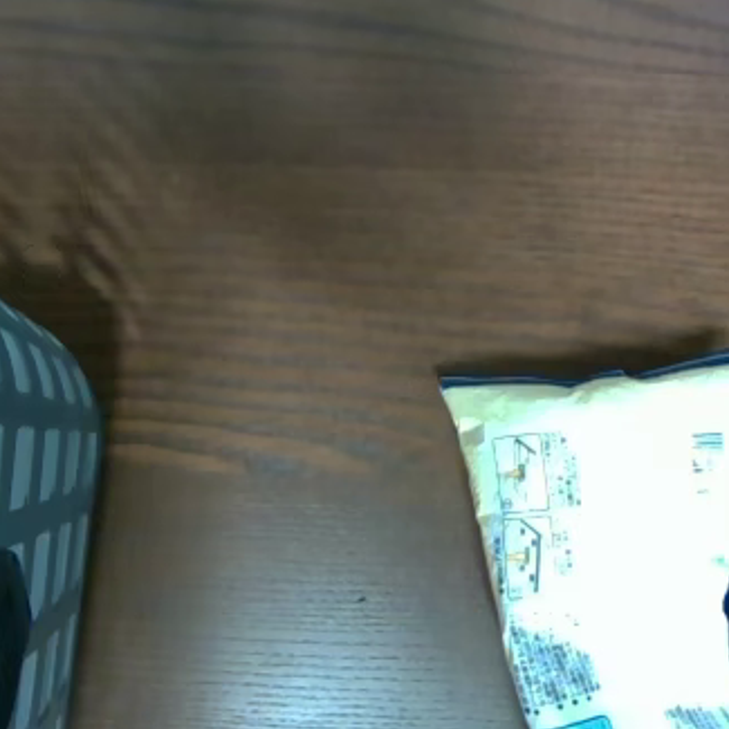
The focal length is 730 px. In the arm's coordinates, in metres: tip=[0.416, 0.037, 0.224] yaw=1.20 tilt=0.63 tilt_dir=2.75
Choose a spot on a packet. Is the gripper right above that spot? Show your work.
Packet: pixel (613, 458)
Going straight down, the gripper lands at: (359, 500)
Gap right in the picture ≈ 0.100 m
Gap up in the picture ≈ 0.019 m
Picture right, in the arm's axes = (cos(yaw), sin(yaw)) = (cos(1.20), sin(1.20)) = (0.362, 0.932)
Picture up, in the arm's axes = (-sin(yaw), cos(yaw)) = (-0.932, 0.362)
Move = gap right × picture right + gap up × picture up = 0.100 × (0.362, 0.932) + 0.019 × (-0.932, 0.362) = (0.018, 0.100) m
New position = tip + move = (0.416, 0.037) + (0.018, 0.100) = (0.434, 0.137) m
Length of the move = √(0.018² + 0.100²) = 0.102 m
Lined up (within 0.02 m)? 0.102 ≥ 0.02, so no
